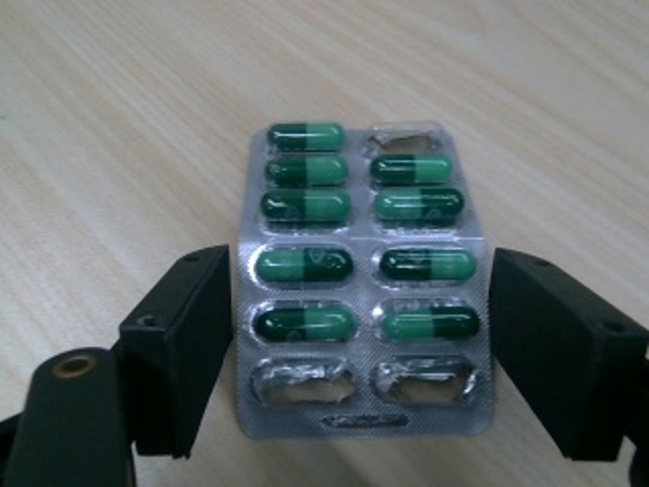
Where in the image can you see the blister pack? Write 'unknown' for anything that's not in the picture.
<364, 274>
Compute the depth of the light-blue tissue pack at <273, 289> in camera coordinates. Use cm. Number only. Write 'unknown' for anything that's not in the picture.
unknown
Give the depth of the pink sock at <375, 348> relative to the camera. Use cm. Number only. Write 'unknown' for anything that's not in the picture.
unknown
